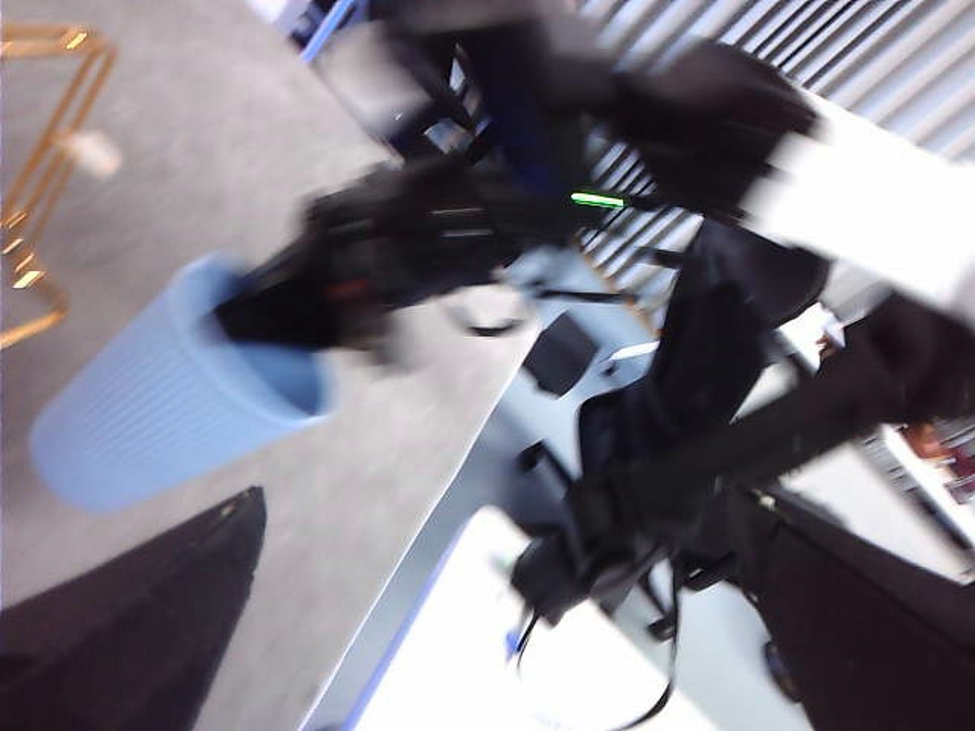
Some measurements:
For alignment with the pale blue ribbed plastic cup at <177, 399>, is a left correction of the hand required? yes
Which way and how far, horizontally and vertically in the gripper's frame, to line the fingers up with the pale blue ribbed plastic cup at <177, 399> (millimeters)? The gripper should go 132 mm to the left and 41 mm down.
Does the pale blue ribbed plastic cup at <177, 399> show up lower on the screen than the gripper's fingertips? No.
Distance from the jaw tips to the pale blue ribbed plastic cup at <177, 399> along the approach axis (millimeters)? Around 147 mm to go.
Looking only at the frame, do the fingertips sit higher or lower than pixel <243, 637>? In the frame, the fingertips appear higher than pixel <243, 637>.
